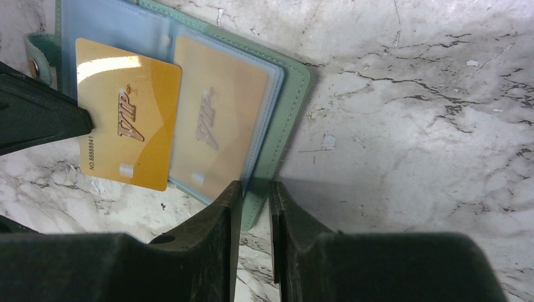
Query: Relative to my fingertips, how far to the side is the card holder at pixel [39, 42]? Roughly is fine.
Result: 13 cm to the left
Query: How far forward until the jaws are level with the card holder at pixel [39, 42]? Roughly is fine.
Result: about 8 cm
